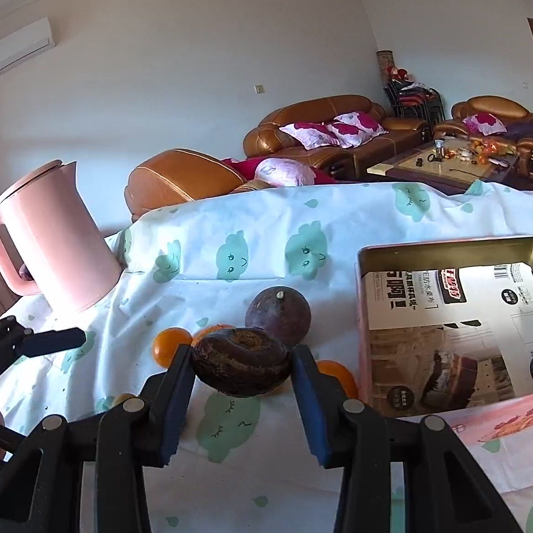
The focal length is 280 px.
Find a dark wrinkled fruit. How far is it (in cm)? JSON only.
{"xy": [238, 361], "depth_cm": 10.1}
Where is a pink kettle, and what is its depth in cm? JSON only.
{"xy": [73, 268], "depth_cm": 35.5}
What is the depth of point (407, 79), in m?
2.699
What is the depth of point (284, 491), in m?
0.124
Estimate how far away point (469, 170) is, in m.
1.091
